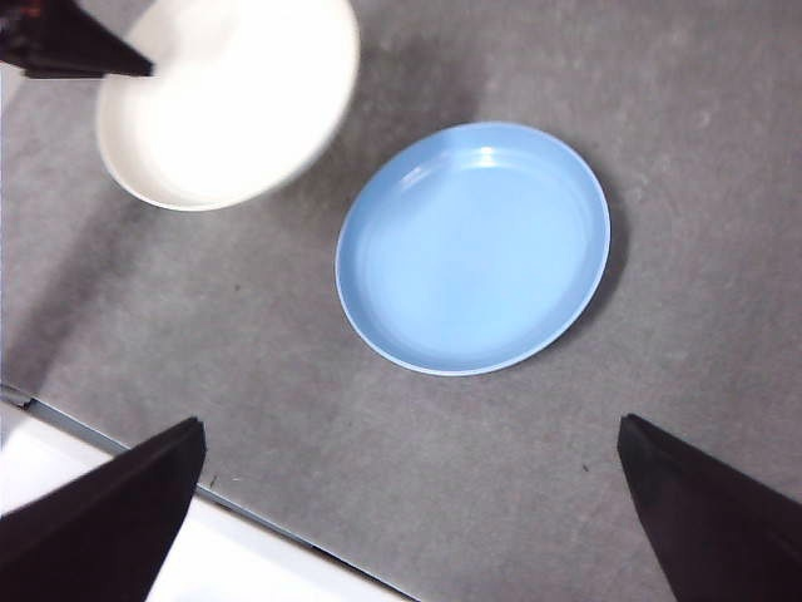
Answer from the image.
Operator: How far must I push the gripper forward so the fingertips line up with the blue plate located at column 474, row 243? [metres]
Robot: Around 0.302 metres
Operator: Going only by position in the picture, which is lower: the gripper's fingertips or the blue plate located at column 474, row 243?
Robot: The gripper's fingertips
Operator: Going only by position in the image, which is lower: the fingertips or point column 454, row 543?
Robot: Point column 454, row 543
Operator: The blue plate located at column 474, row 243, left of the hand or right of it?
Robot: Right
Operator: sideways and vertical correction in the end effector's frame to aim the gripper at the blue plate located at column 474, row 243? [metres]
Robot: 0.047 metres right, 0.041 metres down
